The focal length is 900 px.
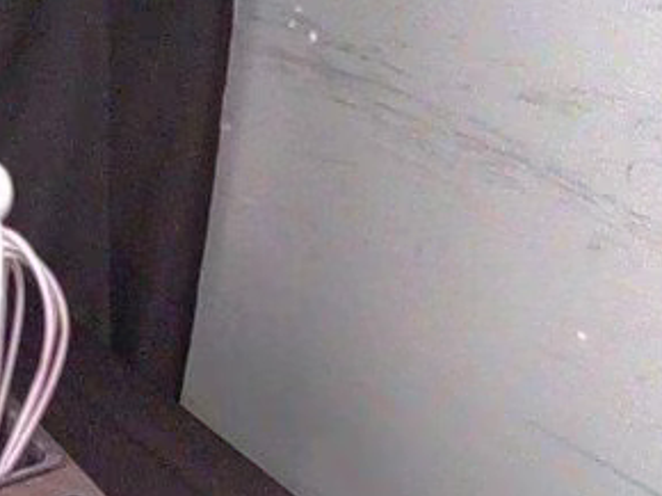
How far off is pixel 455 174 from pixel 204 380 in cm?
40.4

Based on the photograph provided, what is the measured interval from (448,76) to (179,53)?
25.7 cm

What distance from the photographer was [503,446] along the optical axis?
786 millimetres

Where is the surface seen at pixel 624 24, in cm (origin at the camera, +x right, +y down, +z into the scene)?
(19.3, -14.8, 66.9)

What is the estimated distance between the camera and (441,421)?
821 millimetres

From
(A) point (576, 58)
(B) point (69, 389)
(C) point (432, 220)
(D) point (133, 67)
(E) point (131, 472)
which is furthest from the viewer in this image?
(D) point (133, 67)

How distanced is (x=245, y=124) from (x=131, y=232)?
160mm

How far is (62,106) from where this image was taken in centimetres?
86.5

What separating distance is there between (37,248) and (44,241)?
0.036 feet

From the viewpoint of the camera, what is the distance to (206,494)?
0.524 m

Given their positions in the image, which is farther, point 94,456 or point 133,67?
point 133,67

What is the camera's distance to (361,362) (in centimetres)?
86.9

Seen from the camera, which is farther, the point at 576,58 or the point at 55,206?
the point at 55,206

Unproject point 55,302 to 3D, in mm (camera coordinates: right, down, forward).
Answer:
(-78, 15, 247)

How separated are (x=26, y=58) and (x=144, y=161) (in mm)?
149

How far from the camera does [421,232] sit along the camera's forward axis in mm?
801

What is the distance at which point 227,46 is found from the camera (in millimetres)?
873

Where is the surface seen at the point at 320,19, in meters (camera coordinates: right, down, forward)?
(-0.012, -0.198, 0.829)

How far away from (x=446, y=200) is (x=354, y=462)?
28.7cm

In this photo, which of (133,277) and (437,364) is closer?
(437,364)

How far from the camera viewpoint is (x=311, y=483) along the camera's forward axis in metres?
0.945

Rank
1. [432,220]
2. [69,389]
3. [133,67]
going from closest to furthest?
1. [69,389]
2. [432,220]
3. [133,67]

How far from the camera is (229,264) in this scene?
95.6 cm
